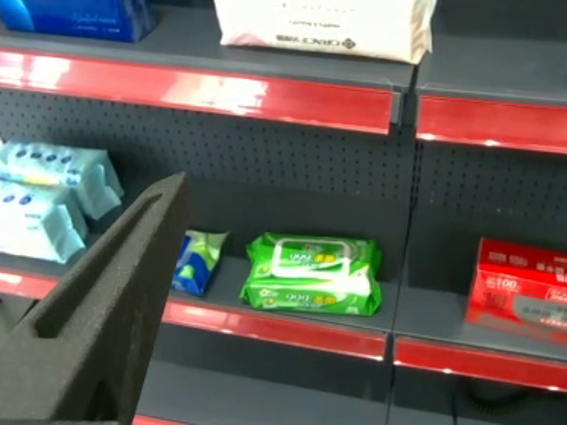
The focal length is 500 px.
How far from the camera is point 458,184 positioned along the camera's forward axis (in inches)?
29.90

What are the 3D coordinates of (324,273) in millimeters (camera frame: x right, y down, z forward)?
(57, 85, 687)

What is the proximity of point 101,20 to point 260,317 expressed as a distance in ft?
1.347

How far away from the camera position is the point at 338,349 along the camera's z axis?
694 millimetres

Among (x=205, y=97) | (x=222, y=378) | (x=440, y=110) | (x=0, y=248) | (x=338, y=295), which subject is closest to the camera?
(x=440, y=110)

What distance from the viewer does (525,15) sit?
52.5 centimetres

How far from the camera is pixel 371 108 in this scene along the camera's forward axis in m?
0.443

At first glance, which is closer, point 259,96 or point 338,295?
point 259,96

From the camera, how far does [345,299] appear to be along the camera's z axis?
2.238 feet

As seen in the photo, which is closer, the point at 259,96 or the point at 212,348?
the point at 259,96

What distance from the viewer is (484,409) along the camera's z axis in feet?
2.956

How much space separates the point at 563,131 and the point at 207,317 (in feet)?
1.707

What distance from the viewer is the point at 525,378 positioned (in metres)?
0.644

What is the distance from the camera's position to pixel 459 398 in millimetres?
912

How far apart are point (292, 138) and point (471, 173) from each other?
0.286 metres

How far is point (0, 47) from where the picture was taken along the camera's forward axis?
20.95 inches

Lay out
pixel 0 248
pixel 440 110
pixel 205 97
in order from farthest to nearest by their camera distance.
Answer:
pixel 0 248
pixel 205 97
pixel 440 110

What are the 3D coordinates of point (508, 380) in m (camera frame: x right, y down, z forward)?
(0.309, 0.232, 0.651)

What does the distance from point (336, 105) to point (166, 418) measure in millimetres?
721

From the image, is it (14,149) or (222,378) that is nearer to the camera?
(14,149)

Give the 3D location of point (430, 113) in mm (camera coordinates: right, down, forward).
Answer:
(131, -89, 432)

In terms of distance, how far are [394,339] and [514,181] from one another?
0.304 metres

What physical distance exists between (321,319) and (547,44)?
0.444 metres
